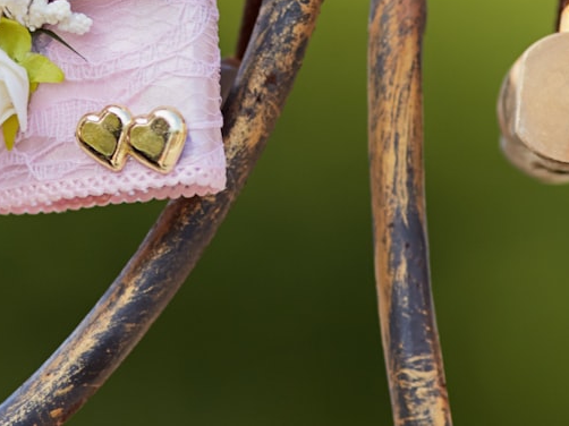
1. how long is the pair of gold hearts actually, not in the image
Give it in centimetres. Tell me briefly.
My estimate is 2.5 centimetres.
